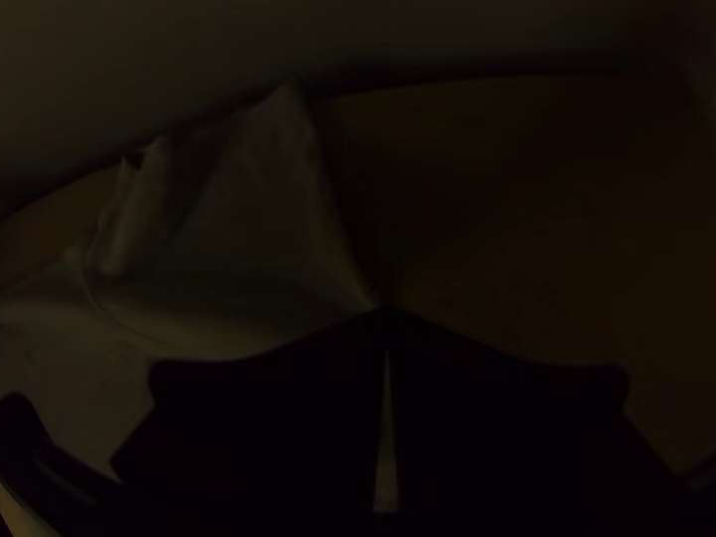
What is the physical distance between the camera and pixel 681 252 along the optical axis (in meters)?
0.148

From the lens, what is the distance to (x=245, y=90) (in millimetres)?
205

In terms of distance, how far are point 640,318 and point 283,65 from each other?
10.82 inches

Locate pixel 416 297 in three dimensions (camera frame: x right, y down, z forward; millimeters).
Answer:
(29, 15, 170)

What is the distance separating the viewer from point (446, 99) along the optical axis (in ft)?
0.593

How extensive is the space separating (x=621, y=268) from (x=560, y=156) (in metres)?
0.077

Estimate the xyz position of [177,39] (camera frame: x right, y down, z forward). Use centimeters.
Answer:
(-11.0, -12.8, 14.6)

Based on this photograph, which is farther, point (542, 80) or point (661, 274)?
point (542, 80)

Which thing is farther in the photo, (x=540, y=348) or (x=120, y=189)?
(x=120, y=189)

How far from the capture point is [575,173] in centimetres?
16.5

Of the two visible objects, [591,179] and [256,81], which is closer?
[591,179]

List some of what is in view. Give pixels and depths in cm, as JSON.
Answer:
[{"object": "shirt", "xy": [211, 278], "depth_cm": 16.3}]

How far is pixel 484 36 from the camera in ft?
0.588

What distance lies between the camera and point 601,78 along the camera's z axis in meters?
0.168

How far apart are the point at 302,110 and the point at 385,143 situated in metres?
0.054

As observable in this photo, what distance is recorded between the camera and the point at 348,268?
15.8 centimetres

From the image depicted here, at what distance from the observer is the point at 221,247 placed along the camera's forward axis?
163 millimetres

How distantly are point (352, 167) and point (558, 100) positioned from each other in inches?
5.51
